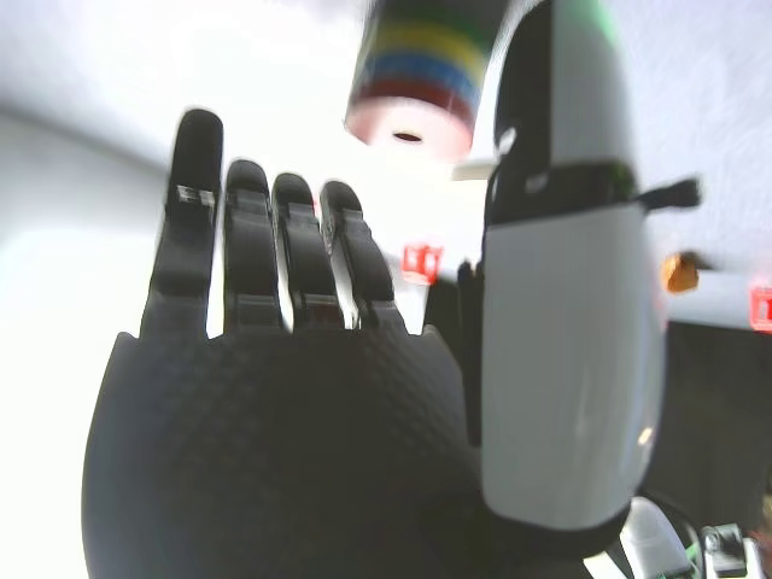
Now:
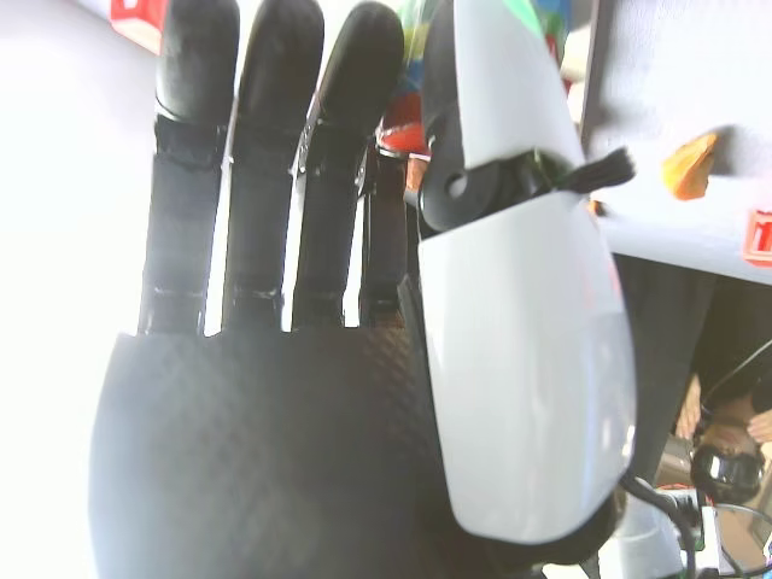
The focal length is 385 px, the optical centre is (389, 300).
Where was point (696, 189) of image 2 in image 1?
[686, 285]
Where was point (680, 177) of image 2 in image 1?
[667, 280]
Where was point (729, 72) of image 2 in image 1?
[668, 228]
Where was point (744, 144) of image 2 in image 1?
[708, 256]
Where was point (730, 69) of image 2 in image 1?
[667, 227]
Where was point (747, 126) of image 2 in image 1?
[701, 248]
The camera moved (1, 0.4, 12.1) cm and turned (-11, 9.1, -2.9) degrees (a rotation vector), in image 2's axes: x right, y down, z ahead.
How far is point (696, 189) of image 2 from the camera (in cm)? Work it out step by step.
In image 1: (686, 285)
Lens distortion: too large to triangulate
Estimated depth ≈ 24.4 cm
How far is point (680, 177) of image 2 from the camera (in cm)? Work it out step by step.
In image 1: (667, 280)
Lens distortion: too large to triangulate
Estimated depth ≈ 22.5 cm
